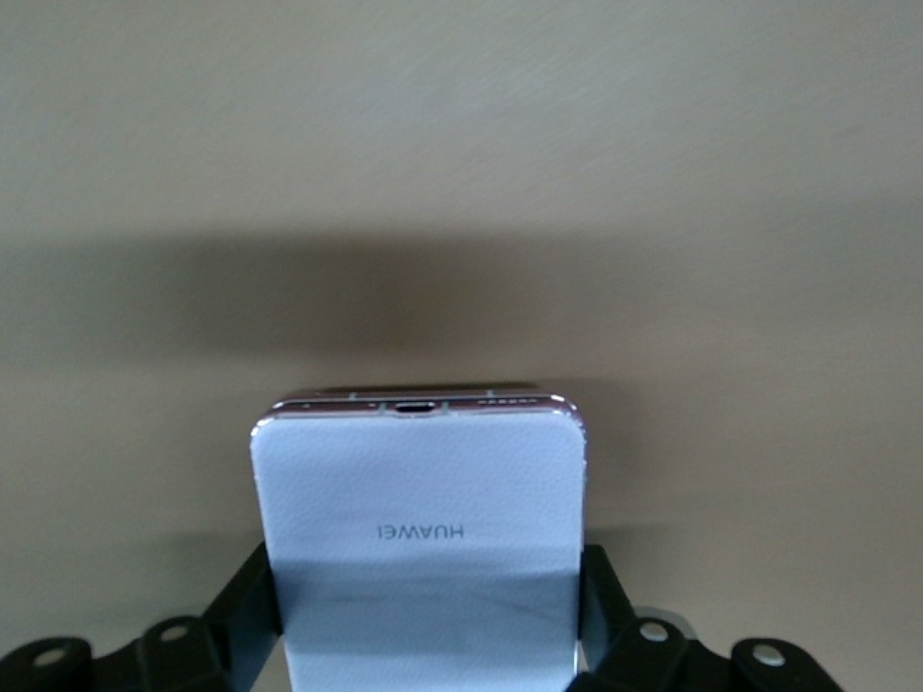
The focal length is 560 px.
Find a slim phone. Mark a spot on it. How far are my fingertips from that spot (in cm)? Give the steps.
Where the fingertips would meet: pixel (430, 563), depth ≈ 16.4 cm
Slim phone: pixel (421, 511), depth ≈ 12.1 cm
Forward = object depth - fingertip depth = 12.1 - 16.4 = -4.3 cm
Right of the fingertips ≈ 0.1 cm
Down from the fingertips ≈ -2.8 cm
Straight-line distance = √(forward² + right² + down²) = √((-4.3)² + 0.1² + (-2.8)²) = 5.1 cm
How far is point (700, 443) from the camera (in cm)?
15.2
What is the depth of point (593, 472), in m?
0.152
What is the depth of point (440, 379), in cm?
14.1
